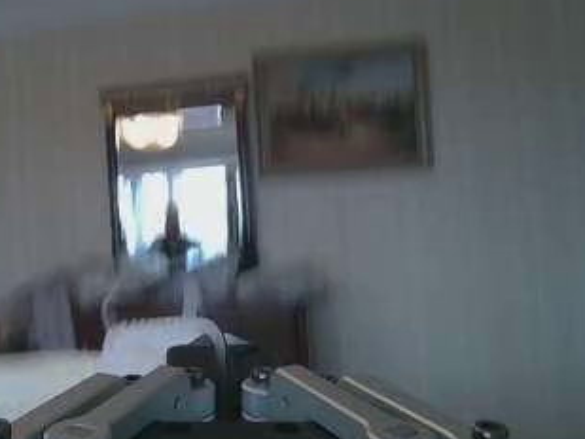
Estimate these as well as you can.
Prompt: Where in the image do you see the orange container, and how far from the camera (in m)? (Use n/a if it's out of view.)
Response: n/a

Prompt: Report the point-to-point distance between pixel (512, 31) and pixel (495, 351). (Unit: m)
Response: 1.5 metres

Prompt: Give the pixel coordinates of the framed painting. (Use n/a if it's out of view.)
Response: (341, 108)

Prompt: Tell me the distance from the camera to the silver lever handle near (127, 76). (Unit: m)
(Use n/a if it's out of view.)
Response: n/a

